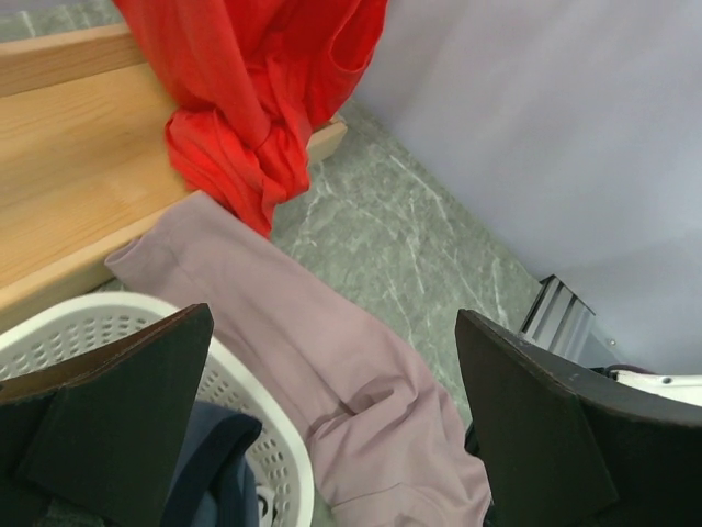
Input: Depth comparison between the spot at pixel 614,164 and the spot at pixel 100,125: which is farther?
Output: spot at pixel 614,164
Input: What's the as-the-crow-flies distance from the spot at pixel 626,322 to the spot at pixel 92,254? Use cm. Just the number.
Output: 72.4
Input: How far does the spot at pixel 486,62 lie from the point of view of this shot? Use cm. Just the number.
Output: 57.2
Input: camera to the spot at pixel 555,65 distance pls
Use cm. Just the number.
Output: 52.7
Input: does the spot at pixel 92,254 sit further than 20 cm away from the lens
Output: Yes.
